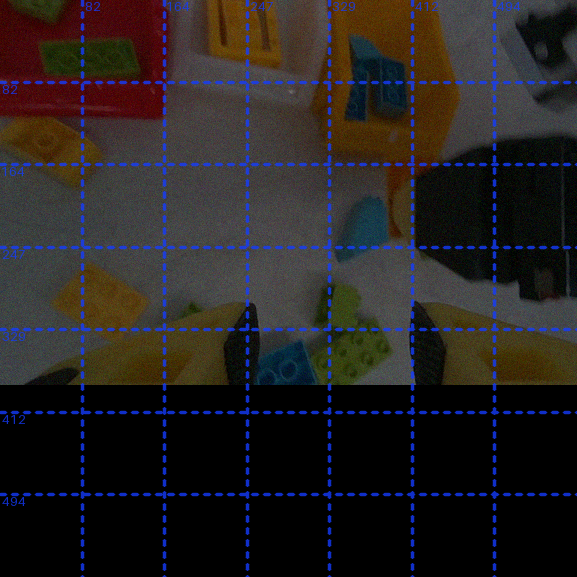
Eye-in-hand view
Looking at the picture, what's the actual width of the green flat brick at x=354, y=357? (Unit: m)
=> Width-wise, the green flat brick at x=354, y=357 comes in at 0.032 m.
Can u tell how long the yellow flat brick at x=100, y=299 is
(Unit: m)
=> The longest measurement of the yellow flat brick at x=100, y=299 is around 0.048 m.
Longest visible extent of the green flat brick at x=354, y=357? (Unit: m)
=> The object referred to as the green flat brick at x=354, y=357 is roughly 0.063 m long.
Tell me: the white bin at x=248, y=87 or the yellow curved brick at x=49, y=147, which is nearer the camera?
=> From the camera's viewpoint, the closer of the white bin at x=248, y=87 and the yellow curved brick at x=49, y=147 is the yellow curved brick.
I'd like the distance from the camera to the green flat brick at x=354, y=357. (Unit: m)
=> The distance from the camera to the green flat brick at x=354, y=357 is 0.306 m.
